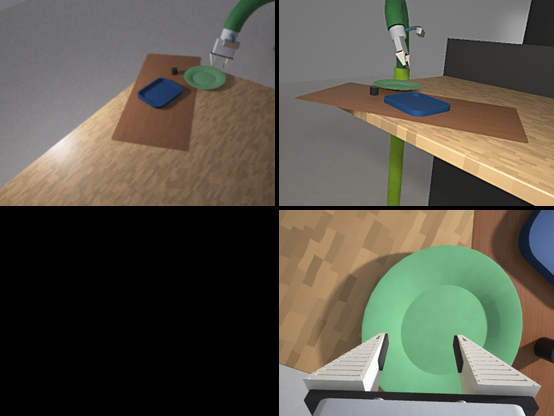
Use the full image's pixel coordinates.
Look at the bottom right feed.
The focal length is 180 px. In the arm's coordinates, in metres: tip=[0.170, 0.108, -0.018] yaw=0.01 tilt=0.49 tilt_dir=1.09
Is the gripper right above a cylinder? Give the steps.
Cylinder: at (545, 348)
Where the gripper would land: (403, 320)
Error right in the image: about 0.179 m
Error up in the image: about -0.039 m
Image right, in the arm's axes = (cos(yaw), sin(yaw)) = (cos(0.01), sin(0.01)) = (1.000, 0.010)
Image up, in the arm's axes = (-sin(yaw), cos(yaw)) = (-0.010, 1.000)
Move = error right * image right + error up * image up = 0.179 * (1.000, 0.010) + (-0.039) * (-0.010, 1.000) = (0.179, -0.037) m
New position = tip + move = (0.170, 0.108) + (0.179, -0.037) = (0.349, 0.071) m
Distance to move = sqrt(0.179^2 + (-0.037)^2) = 0.183 m
Lined up (within 0.02 m)? 0.183 >= 0.02, so no
